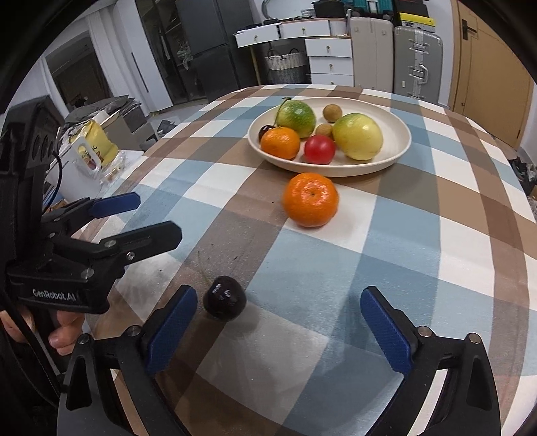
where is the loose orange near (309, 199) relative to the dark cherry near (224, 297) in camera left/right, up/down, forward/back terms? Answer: Right by 3 inches, then up by 3 inches, then forward by 1 inch.
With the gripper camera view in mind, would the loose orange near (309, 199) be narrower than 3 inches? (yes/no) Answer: Yes.
